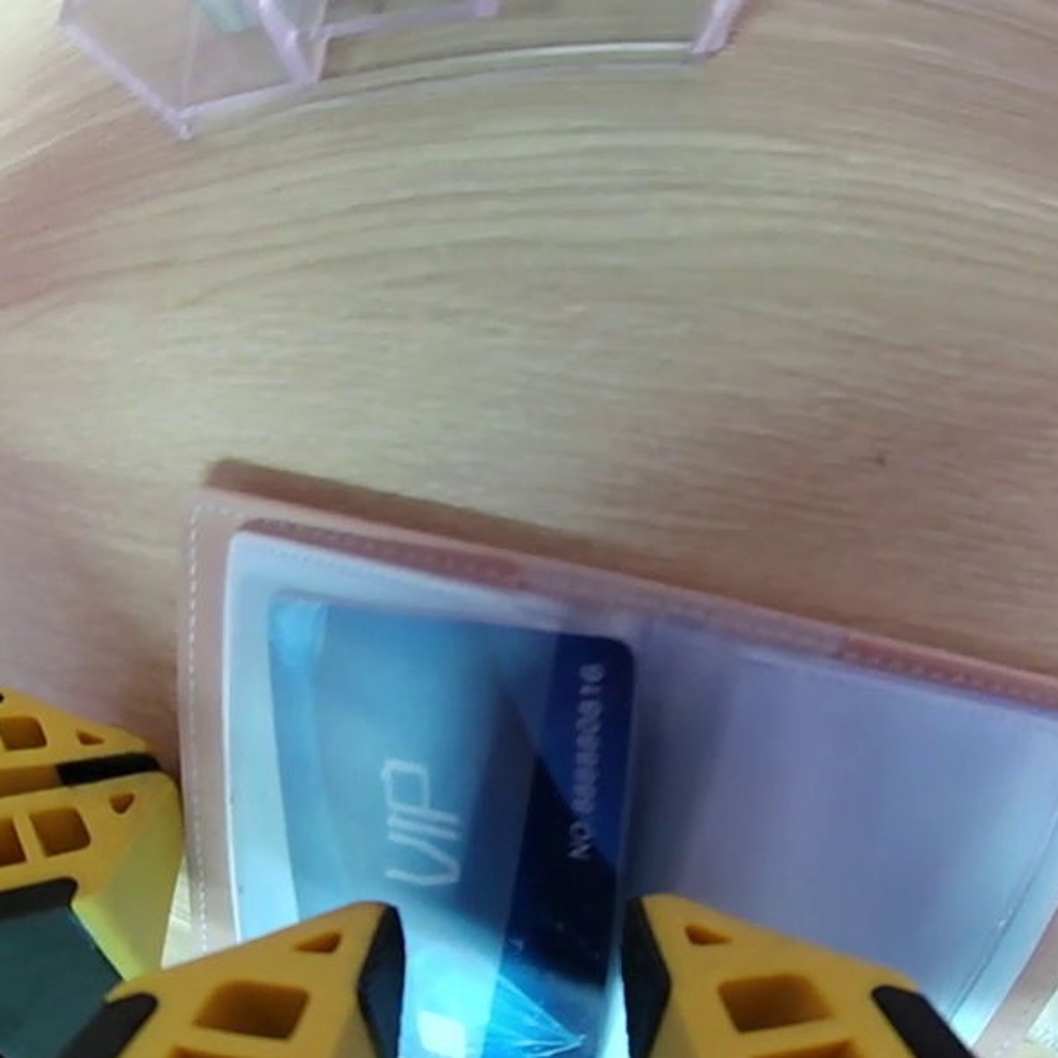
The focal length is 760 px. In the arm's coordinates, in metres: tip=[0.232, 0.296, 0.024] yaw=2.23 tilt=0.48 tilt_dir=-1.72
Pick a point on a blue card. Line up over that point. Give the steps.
Blue card: pixel (481, 782)
Spot straight below the gripper: (538, 905)
Offset right in the image ~ -0.009 m
Offset up in the image ~ 0.018 m
Image right, in the arm's axes = (cos(yaw), sin(yaw)) = (cos(2.23), sin(2.23)) = (-0.612, 0.790)
Image up, in the arm's axes = (-sin(yaw), cos(yaw)) = (-0.790, -0.612)
Move = offset right * image right + offset up * image up = -0.009 * (-0.612, 0.790) + 0.018 * (-0.790, -0.612) = (-0.009, -0.018) m
Goal = tip + move = (0.232, 0.296) + (-0.009, -0.018) = (0.223, 0.278) m
Length of the move = sqrt((-0.009)**2 + (-0.018)**2) = 0.02012 m
Lined up before moving (within 0.02 m)? 0.02012 >= 0.02, so no
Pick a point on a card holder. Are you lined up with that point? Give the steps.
Card holder: pixel (873, 800)
Spot straight below the gripper: (538, 905)
Offset right in the image ~ 0.044 m
Offset up in the image ~ 0.016 m
Image right, in the arm's axes = (cos(yaw), sin(yaw)) = (cos(2.23), sin(2.23)) = (-0.612, 0.790)
Image up, in the arm's axes = (-sin(yaw), cos(yaw)) = (-0.790, -0.612)
Move = offset right * image right + offset up * image up = 0.044 * (-0.612, 0.790) + 0.016 * (-0.790, -0.612) = (-0.040, 0.025) m
Goal = tip + move = (0.232, 0.296) + (-0.040, 0.025) = (0.192, 0.321) m
Length of the move = sqrt((-0.040)**2 + 0.025**2) = 0.047 m
Lined up (within 0.02 m)? 0.047 >= 0.02, so no
